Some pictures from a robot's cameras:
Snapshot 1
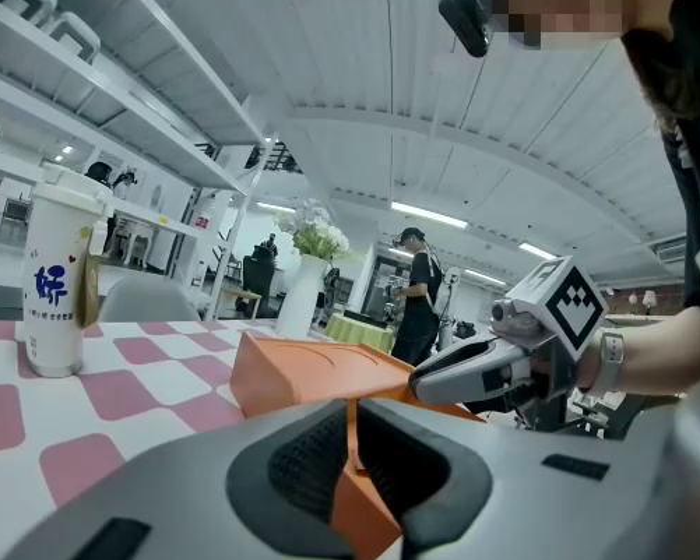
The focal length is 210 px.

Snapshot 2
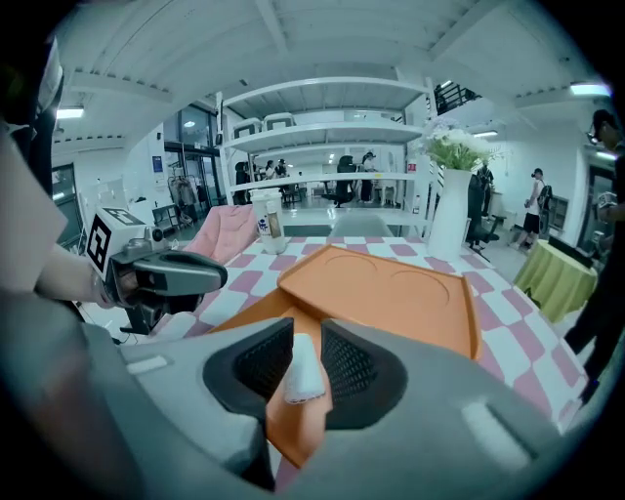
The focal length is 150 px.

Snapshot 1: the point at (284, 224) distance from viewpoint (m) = 0.56
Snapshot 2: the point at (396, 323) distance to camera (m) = 0.13
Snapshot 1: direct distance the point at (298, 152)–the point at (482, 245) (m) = 3.82
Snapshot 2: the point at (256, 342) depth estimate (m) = 0.06
